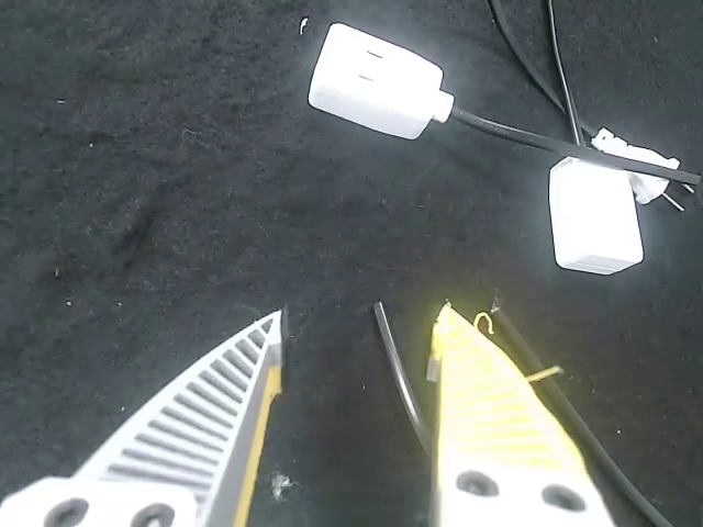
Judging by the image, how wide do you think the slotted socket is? 3.4 centimeters
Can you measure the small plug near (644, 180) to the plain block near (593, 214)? 4.5 centimeters
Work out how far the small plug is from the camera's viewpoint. 22.7 centimeters
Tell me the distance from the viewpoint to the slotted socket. 19.5 centimeters
